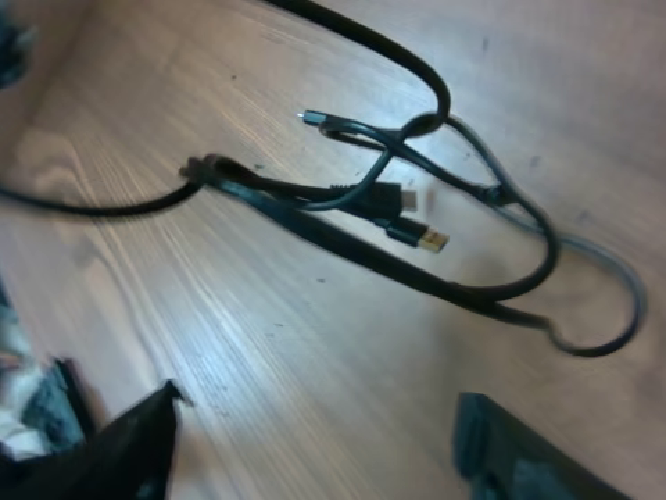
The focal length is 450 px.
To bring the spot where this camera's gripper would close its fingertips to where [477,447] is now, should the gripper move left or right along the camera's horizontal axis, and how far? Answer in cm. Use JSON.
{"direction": "right", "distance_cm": 3.0}

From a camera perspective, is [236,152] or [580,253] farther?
[236,152]

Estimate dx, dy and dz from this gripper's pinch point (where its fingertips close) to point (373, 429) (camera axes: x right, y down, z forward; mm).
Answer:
(33, 102, 247)

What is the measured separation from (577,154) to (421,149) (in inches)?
4.42

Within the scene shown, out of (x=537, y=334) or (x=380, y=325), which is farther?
(x=380, y=325)

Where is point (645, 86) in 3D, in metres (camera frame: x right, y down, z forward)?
(0.202, -0.105, 0.292)

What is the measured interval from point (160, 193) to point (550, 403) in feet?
1.452

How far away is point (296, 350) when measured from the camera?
15.30 inches

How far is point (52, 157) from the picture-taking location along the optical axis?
665mm

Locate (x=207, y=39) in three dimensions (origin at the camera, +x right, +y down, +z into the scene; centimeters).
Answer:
(-14.9, -24.9, 52.6)

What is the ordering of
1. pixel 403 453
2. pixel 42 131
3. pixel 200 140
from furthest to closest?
pixel 42 131
pixel 200 140
pixel 403 453

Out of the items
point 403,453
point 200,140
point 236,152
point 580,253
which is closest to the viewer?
point 580,253

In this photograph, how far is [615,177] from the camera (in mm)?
292

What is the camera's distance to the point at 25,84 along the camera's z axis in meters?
0.691

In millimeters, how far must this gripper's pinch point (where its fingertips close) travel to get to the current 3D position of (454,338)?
248

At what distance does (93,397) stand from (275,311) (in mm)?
278

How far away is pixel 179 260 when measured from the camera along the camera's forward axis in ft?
1.581

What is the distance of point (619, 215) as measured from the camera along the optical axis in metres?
0.287

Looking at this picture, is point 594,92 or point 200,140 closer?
point 594,92

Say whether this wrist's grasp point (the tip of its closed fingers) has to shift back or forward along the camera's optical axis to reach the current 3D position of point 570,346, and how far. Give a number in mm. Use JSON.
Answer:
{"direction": "forward", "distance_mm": 192}

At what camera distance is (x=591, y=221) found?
0.294 meters

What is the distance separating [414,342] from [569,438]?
114 millimetres

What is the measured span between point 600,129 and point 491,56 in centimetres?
10.0

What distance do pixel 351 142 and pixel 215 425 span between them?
289 millimetres

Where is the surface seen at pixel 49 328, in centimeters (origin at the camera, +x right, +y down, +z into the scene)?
(-37.9, 10.5, 58.9)

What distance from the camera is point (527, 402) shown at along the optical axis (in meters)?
0.293

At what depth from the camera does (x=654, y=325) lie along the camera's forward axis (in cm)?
26.8
